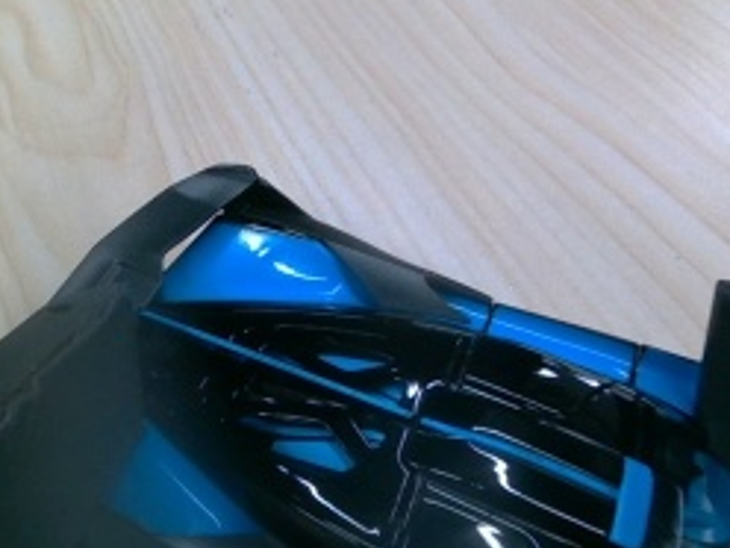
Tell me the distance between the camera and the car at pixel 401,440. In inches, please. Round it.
The z-distance from the camera to the car at pixel 401,440 is 3 inches.
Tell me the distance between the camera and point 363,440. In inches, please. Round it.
The z-distance from the camera to point 363,440 is 3 inches.
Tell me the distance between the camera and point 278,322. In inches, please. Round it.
The z-distance from the camera to point 278,322 is 4 inches.
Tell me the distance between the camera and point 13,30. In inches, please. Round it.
The z-distance from the camera to point 13,30 is 7 inches.
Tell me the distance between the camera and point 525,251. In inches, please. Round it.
The z-distance from the camera to point 525,251 is 5 inches.
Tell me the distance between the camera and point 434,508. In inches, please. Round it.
The z-distance from the camera to point 434,508 is 3 inches.
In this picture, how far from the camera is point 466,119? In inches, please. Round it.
Measured from the camera, point 466,119 is 6 inches away.
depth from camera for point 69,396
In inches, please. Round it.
The distance between the camera and point 69,396 comes out to 3 inches.
